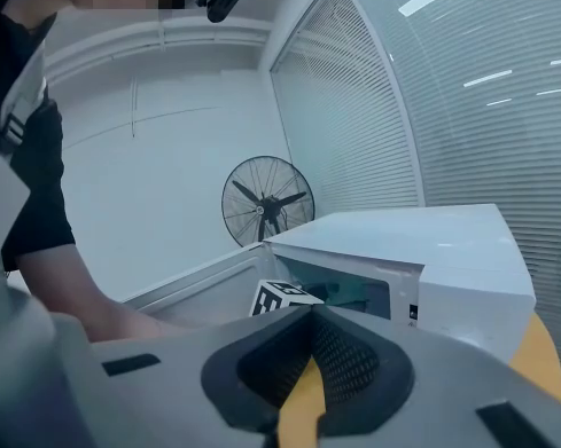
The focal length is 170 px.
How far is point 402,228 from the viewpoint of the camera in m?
0.23

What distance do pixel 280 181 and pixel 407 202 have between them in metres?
0.86

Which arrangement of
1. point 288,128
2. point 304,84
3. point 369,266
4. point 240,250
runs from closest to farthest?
point 369,266 → point 240,250 → point 304,84 → point 288,128

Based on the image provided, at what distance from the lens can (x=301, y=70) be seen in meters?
1.00

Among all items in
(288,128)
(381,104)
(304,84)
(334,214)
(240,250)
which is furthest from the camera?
(288,128)

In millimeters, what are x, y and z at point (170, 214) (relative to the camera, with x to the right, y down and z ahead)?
(-943, -73, 1405)

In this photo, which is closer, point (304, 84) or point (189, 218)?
point (304, 84)

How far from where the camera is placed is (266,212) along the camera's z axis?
4.175 ft

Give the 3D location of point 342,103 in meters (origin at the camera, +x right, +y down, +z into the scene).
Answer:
(0.322, -0.675, 0.804)

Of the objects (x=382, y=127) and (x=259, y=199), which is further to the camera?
(x=259, y=199)

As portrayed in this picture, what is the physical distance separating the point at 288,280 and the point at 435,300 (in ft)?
1.18

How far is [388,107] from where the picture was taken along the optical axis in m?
0.58

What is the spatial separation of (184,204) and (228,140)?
0.69m

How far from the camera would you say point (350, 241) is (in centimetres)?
25.2

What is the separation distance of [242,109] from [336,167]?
1.17 metres

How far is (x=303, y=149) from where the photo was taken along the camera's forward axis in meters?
1.28

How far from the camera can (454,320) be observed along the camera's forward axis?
0.09 metres

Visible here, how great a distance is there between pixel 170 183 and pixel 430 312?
1.73m

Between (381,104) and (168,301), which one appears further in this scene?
(381,104)

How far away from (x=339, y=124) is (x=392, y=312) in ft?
3.30

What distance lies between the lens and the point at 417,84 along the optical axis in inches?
16.81

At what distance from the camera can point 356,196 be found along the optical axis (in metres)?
0.94

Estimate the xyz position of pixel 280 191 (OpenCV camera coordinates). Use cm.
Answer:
(-0.3, -24.0, 129.2)
